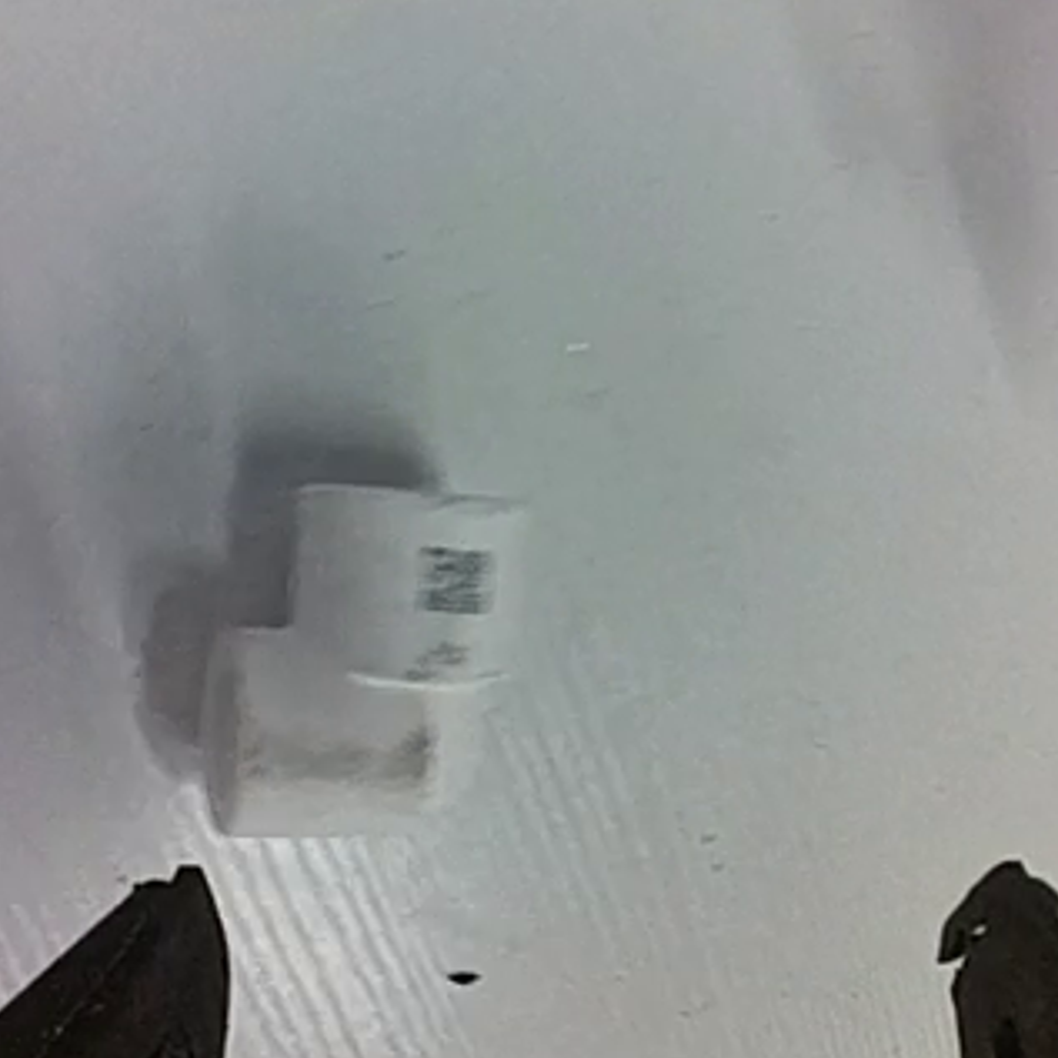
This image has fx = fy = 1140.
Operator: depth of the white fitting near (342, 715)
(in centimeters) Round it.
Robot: ~15 centimeters.
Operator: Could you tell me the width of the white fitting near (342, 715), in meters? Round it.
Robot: ~0.04 meters.
